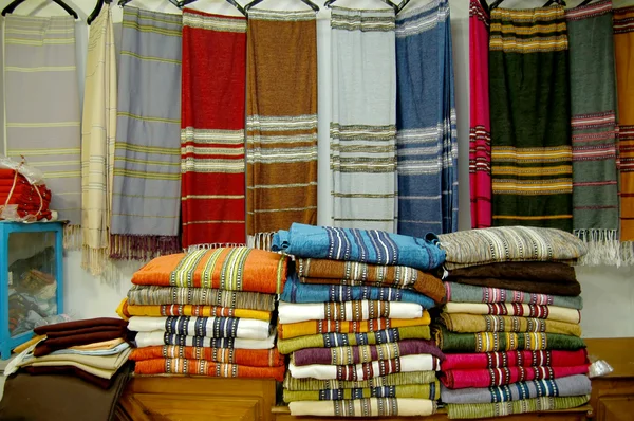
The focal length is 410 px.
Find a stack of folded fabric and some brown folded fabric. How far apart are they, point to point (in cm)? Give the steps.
Stack of folded fabric: at (359, 323), depth ~ 127.5 cm
Brown folded fabric: at (80, 325), depth ~ 133.2 cm
Gap across the image ~ 90.3 cm
Depth gap = 133.2 - 127.5 = 5.7 cm
Total distance = sqrt(gap across the image**2 + depth gap**2) = sqrt(90.3**2 + 5.7**2) = 90.5 cm
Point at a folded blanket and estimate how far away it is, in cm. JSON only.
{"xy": [358, 246], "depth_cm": 124.8}
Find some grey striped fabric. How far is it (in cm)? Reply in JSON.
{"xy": [147, 133], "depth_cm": 194.1}
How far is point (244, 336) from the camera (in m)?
1.267
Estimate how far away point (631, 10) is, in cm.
188.9
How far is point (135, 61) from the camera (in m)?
1.928
